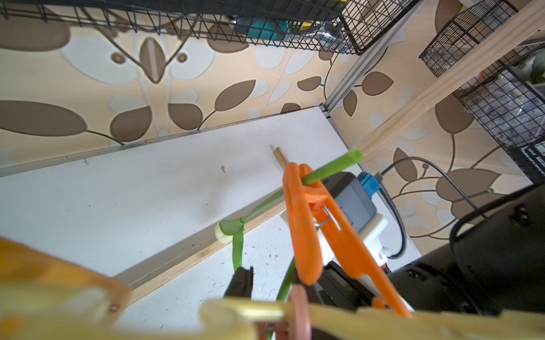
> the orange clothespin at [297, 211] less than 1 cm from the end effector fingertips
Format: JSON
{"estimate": false}
